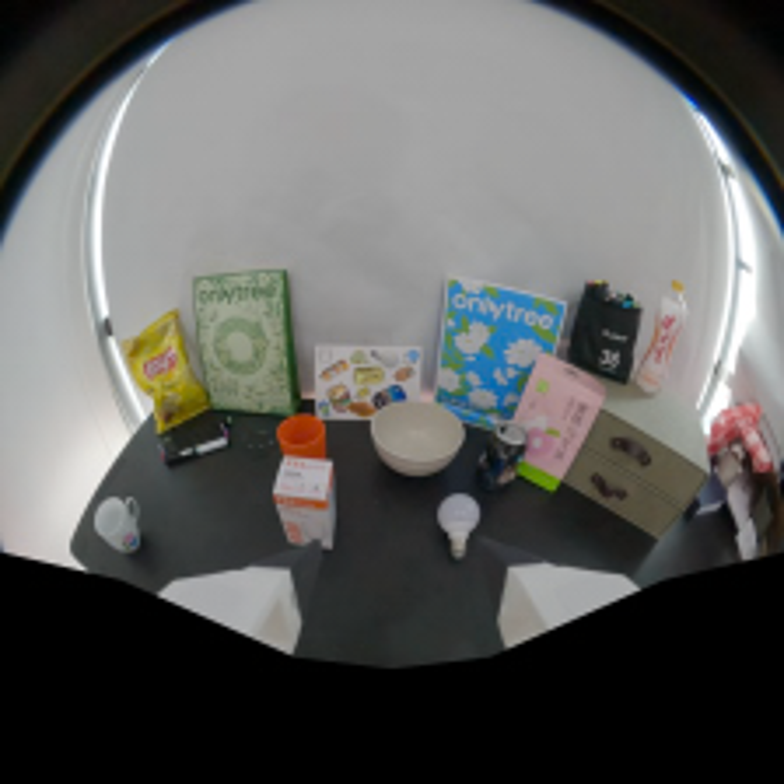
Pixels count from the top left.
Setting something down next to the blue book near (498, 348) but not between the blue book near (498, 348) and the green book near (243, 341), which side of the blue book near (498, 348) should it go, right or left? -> right
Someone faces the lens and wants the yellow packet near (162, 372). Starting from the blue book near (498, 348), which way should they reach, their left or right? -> right
